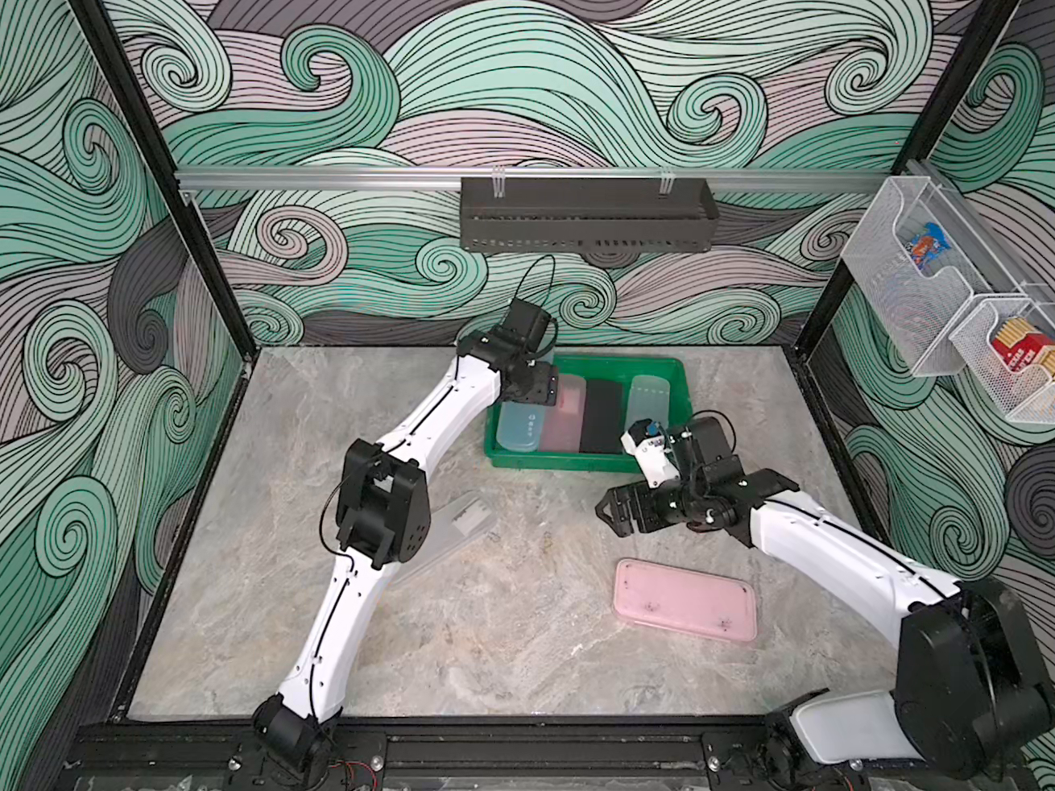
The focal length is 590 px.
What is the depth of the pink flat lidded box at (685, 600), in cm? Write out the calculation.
Physical size: about 21.4 cm
Edge pixels: (611, 586), (759, 614)
Size in pixels = sqrt((759 - 611)^2 + (614 - 586)^2) = 151 px
Distance = focal length * physical size / size in pixels = 590 * 21.4 / 151 = 83.6 cm
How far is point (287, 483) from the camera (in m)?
1.027
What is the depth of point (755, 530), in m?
0.606
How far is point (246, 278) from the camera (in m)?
1.144
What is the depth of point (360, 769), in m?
0.738
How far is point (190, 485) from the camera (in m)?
1.060
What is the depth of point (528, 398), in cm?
92.1
